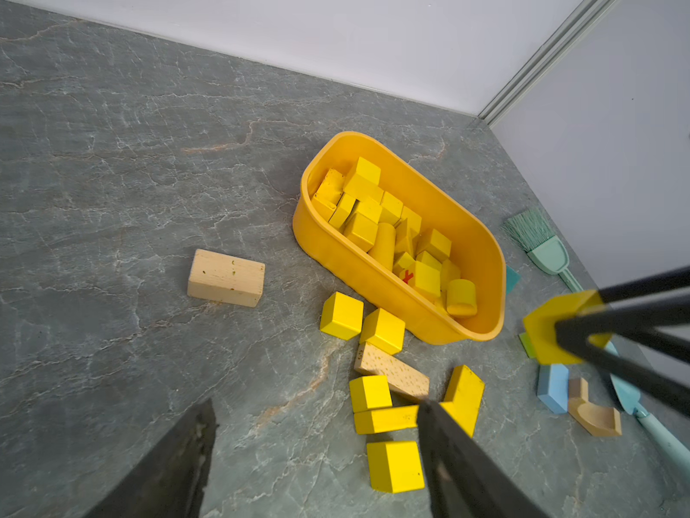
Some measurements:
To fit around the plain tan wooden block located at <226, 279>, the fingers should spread 0.038 m.
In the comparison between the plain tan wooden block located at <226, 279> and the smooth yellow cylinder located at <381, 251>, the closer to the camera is the plain tan wooden block.
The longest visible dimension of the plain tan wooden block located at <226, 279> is 0.059 m.
